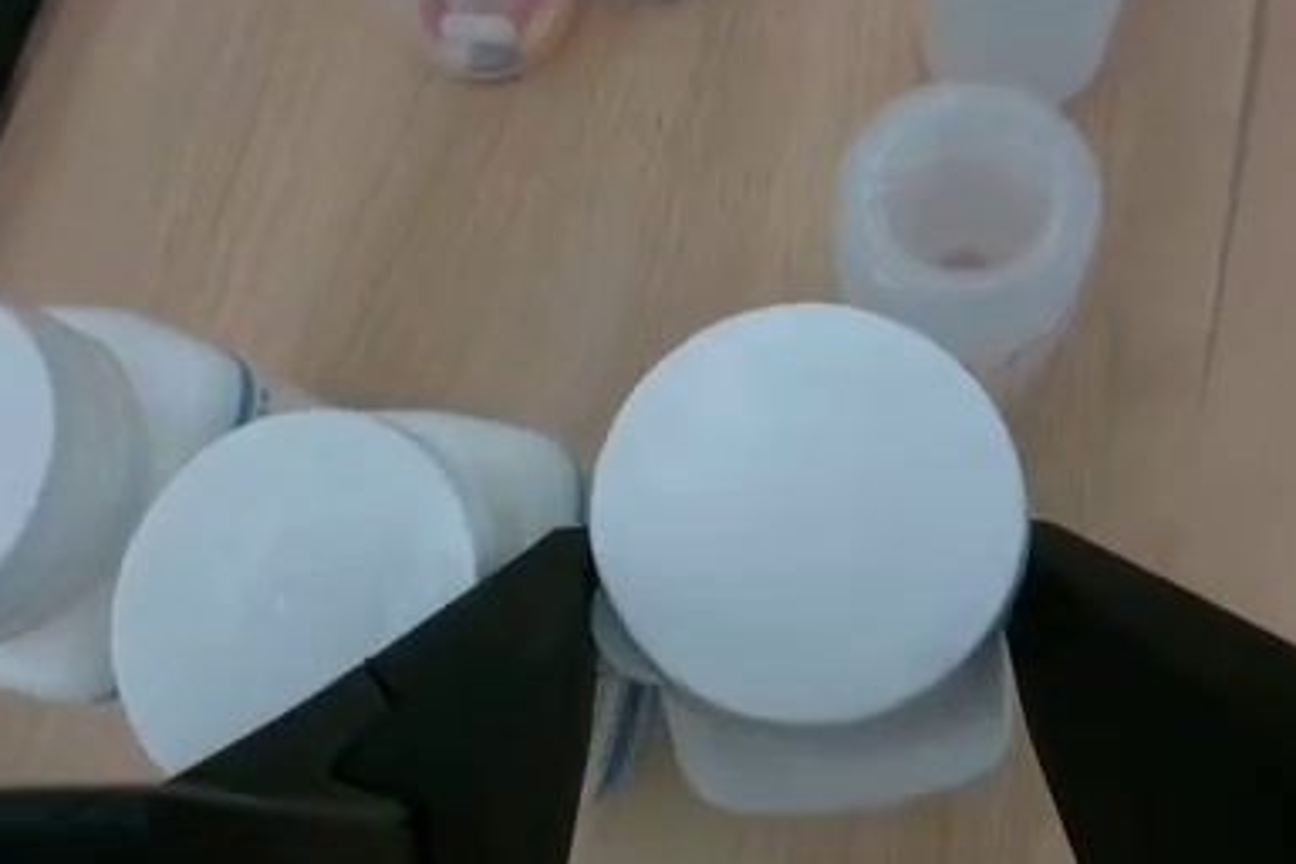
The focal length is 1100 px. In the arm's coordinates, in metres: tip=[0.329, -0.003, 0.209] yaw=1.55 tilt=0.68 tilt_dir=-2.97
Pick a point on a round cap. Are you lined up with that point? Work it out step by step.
Round cap: at (811, 518)
Going straight down, the gripper lands at: (799, 577)
Gap right in the image: about 0.002 m
Gap up in the image: about 0.004 m
Image right, in the arm's axes = (cos(yaw), sin(yaw)) = (cos(1.55), sin(1.55)) = (0.021, 1.000)
Image up, in the arm's axes = (-sin(yaw), cos(yaw)) = (-1.000, 0.021)
Move = gap right * image right + gap up * image up = 0.002 * (0.021, 1.000) + 0.004 * (-1.000, 0.021) = (-0.004, 0.002) m
Target = tip + move = (0.329, -0.003) + (-0.004, 0.002) = (0.325, -0.001) m
Length of the move = sqrt((-0.004)^2 + 0.002^2) = 0.004 m
Lined up (within 0.02 m)? 0.004 < 0.02, so yes
